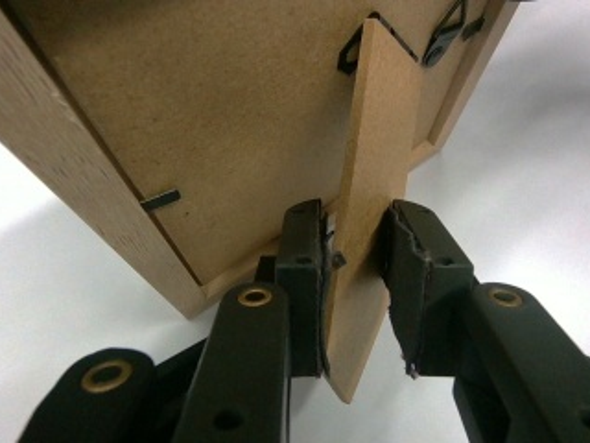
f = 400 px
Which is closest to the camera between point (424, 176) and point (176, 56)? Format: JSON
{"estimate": "point (176, 56)"}
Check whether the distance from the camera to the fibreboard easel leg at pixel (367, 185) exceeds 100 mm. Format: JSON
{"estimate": false}
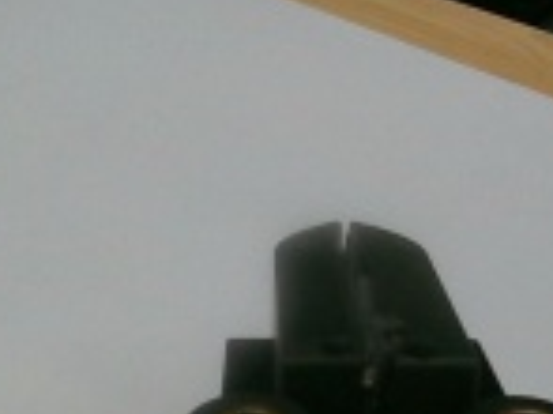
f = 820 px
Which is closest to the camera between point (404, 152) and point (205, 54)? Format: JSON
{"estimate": "point (404, 152)"}
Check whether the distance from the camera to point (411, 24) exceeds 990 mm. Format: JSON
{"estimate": false}
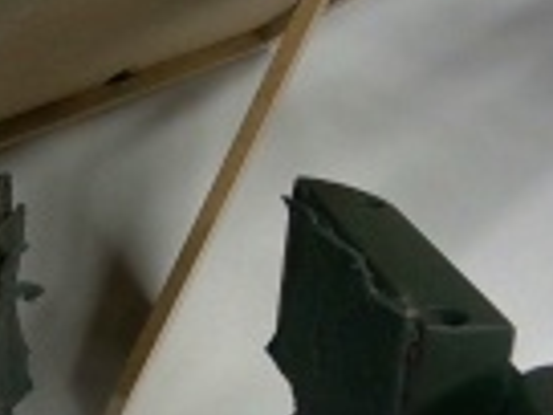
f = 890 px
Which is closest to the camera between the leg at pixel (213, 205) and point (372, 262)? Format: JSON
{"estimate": "point (372, 262)"}
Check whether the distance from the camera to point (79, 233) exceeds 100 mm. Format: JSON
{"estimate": true}
